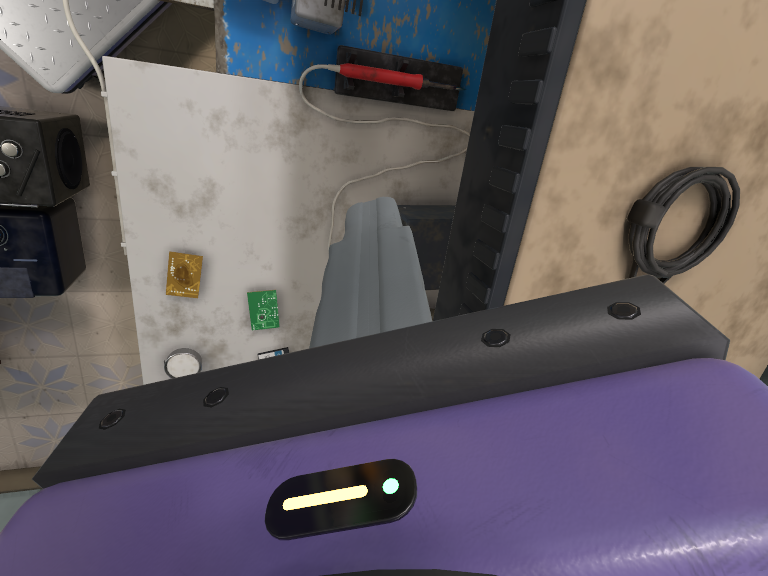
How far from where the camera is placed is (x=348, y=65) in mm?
532

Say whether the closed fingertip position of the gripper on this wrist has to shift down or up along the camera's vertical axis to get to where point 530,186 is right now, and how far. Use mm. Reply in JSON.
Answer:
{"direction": "up", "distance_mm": 26}

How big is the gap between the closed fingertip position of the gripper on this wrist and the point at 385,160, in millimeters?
483

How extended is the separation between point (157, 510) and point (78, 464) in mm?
24

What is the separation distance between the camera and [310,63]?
554 millimetres

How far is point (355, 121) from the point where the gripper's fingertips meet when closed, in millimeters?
466

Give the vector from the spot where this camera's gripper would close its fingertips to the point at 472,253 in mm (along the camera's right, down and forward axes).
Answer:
(59, 6, 78)

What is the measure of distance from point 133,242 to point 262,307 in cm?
20.4

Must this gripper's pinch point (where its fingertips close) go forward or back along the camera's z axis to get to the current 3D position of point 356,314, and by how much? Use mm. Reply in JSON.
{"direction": "back", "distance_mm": 79}

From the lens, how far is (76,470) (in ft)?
0.22

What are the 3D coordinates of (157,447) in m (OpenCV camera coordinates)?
(-0.037, 0.026, 0.067)

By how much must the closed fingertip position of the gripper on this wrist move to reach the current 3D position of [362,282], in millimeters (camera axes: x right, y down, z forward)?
(-3, 26, -65)

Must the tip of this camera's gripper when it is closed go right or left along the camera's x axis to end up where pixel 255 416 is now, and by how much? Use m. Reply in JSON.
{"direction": "left", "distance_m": 0.018}

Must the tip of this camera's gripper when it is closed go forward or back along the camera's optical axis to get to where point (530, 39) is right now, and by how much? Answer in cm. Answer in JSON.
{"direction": "forward", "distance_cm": 2.1}

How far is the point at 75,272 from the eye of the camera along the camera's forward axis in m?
1.19

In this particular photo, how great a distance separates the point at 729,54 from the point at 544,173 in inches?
4.59

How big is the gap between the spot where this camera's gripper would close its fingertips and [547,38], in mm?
119

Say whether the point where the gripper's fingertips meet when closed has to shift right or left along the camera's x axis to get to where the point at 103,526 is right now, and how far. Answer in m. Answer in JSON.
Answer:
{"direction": "left", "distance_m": 0.035}

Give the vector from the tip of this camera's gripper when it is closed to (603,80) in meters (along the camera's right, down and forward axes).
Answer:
(0.112, -0.075, 0.021)

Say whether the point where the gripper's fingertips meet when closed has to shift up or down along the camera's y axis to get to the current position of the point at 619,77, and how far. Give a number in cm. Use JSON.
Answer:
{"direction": "up", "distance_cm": 7.8}
